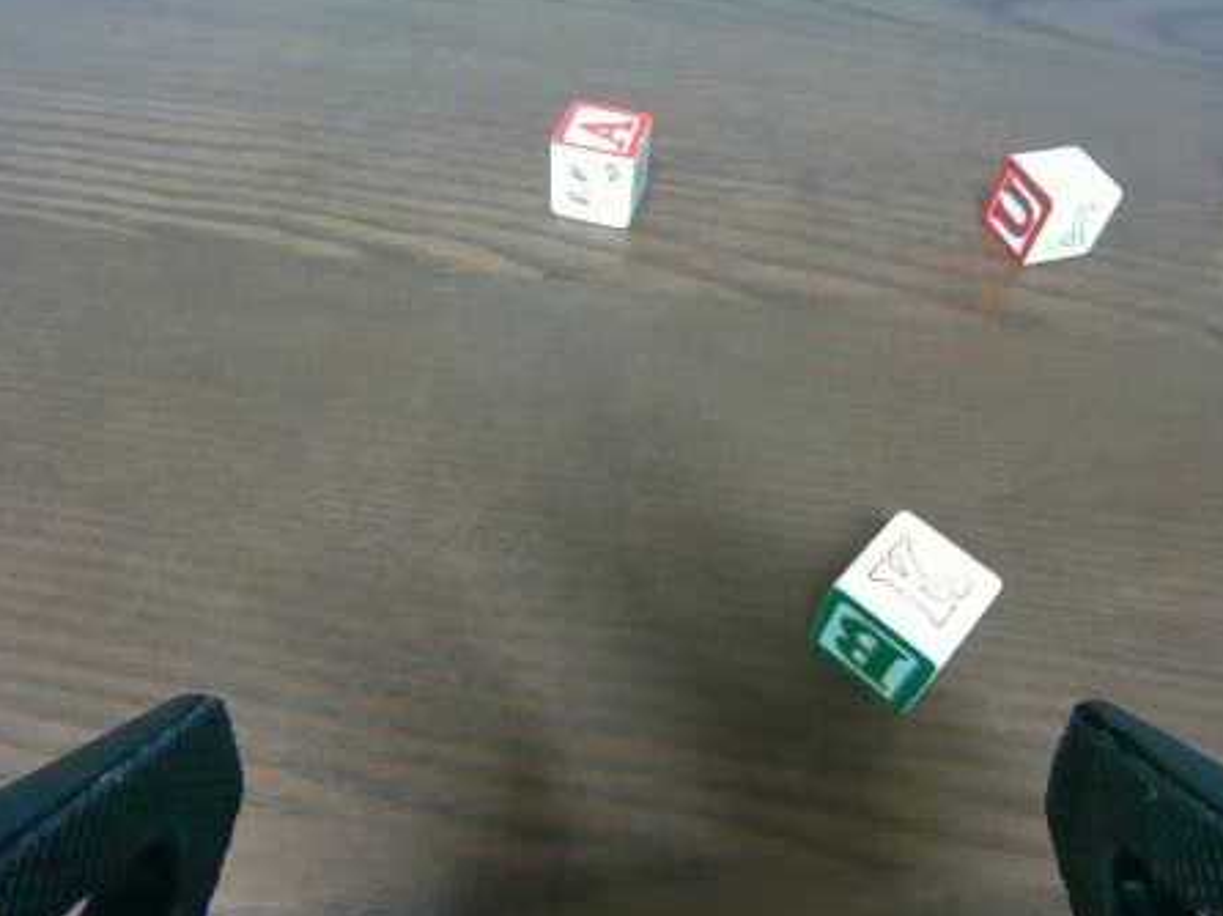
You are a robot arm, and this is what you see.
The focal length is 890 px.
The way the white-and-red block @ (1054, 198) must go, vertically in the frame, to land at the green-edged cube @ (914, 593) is down.
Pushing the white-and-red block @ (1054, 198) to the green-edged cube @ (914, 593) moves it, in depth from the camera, closer
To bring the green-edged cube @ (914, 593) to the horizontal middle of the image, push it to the left.
